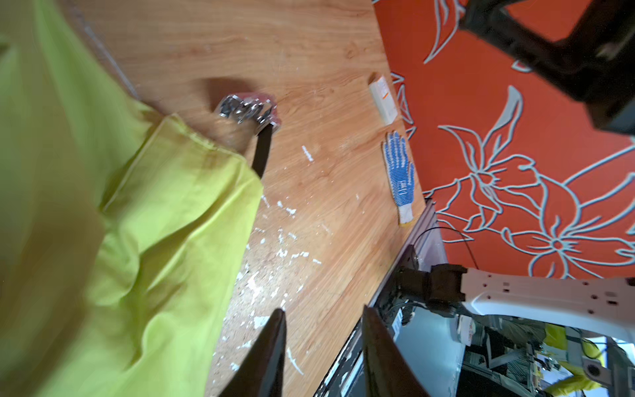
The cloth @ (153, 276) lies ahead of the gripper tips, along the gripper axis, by 0.04 metres.
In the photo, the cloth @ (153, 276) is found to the left of the gripper.
